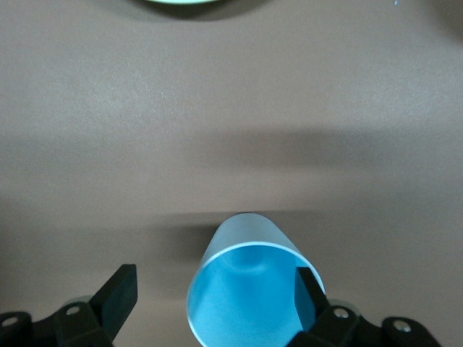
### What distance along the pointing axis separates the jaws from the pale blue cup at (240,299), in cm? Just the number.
4.3

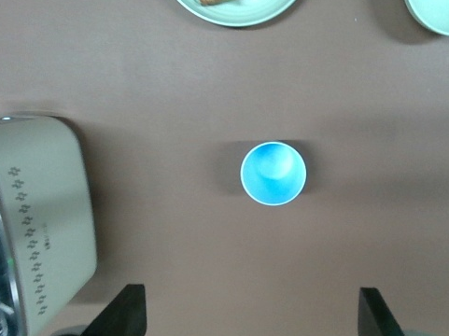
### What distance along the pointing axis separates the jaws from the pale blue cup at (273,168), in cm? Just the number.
34.5

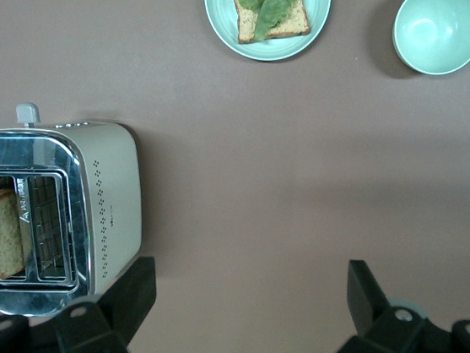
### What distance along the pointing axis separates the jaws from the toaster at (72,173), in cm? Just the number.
23.9

